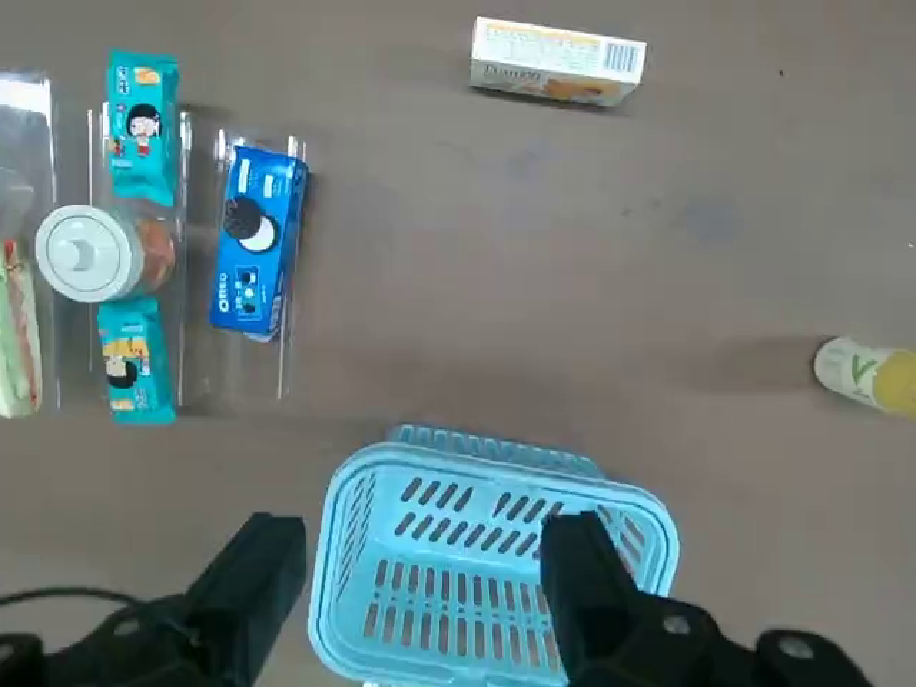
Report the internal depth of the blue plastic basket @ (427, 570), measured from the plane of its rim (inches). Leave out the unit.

6.8

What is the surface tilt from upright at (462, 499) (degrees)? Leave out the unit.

89

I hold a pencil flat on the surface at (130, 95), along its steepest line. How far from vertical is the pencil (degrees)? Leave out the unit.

86

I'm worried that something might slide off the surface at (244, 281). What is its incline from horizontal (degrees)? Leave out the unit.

1

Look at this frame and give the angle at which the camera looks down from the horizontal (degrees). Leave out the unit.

80

